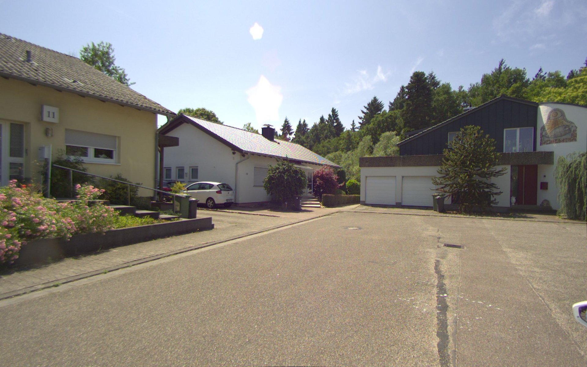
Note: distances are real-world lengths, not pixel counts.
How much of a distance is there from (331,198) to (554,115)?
14.7 m

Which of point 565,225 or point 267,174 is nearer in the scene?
point 565,225

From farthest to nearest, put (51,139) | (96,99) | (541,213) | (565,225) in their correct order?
(541,213)
(565,225)
(96,99)
(51,139)

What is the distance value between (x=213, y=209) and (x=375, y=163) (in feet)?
41.1

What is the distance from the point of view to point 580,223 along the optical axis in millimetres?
12556

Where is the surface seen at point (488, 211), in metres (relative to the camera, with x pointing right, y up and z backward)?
(11.22, -1.44, -17.56)

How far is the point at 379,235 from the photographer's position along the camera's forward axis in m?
9.16

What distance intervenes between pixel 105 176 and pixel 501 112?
2300cm

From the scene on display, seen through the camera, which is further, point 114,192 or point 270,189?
point 270,189

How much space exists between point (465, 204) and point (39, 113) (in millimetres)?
20979

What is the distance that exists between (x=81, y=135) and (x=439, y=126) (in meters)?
21.8

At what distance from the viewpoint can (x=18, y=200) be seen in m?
5.50

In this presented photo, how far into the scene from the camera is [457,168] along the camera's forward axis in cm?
2023

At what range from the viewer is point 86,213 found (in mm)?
6415

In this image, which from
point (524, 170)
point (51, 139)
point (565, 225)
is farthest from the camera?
point (524, 170)

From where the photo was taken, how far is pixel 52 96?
8970mm

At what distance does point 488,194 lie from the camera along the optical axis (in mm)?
19325

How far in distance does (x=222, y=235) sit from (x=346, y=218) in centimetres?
665

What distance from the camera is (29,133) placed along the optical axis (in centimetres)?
852

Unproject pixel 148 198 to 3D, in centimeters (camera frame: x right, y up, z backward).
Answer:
(-583, -48, -1192)

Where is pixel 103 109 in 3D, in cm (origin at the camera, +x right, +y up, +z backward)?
(-655, 248, -1028)

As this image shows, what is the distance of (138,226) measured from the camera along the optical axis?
24.9 feet

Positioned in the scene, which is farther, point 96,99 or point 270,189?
point 270,189
